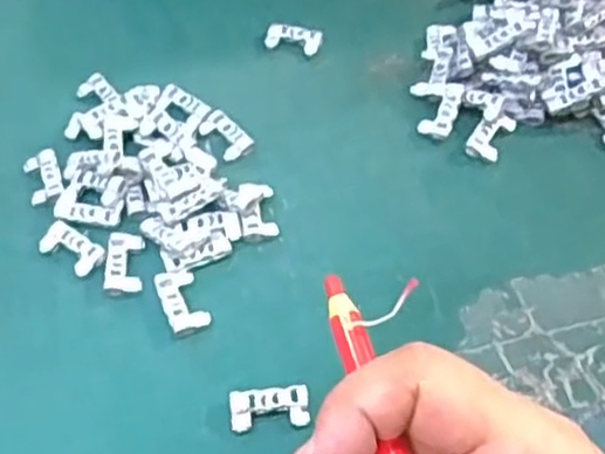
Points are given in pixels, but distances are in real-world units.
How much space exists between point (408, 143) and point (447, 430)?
229mm

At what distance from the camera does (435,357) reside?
19.6cm

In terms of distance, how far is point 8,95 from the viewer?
424 mm

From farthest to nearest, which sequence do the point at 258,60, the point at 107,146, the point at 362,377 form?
the point at 258,60 > the point at 107,146 > the point at 362,377

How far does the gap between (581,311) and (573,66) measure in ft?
0.445

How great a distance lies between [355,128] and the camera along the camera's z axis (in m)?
0.409

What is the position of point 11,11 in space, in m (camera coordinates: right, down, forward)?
(-0.173, -0.128, 0.472)

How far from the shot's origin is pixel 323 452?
0.635 ft

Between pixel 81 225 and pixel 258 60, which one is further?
pixel 258 60

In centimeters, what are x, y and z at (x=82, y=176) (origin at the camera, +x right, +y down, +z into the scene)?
(-10.5, -2.4, 38.0)

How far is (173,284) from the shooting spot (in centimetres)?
34.6

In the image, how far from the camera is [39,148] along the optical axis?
399mm

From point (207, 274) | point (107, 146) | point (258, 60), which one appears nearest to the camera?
point (207, 274)

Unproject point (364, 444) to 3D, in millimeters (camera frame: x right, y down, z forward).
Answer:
(15, 52, 194)

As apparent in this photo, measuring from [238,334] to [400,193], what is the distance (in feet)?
0.348

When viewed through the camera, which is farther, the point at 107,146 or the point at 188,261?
the point at 107,146

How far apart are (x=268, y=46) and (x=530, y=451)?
30.5 centimetres

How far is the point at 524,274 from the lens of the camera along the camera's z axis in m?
0.353

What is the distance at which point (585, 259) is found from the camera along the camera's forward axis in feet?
1.175

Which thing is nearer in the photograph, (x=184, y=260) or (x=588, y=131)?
(x=184, y=260)

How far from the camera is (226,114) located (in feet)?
1.343

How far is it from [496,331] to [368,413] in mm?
158

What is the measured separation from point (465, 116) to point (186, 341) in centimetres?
17.8
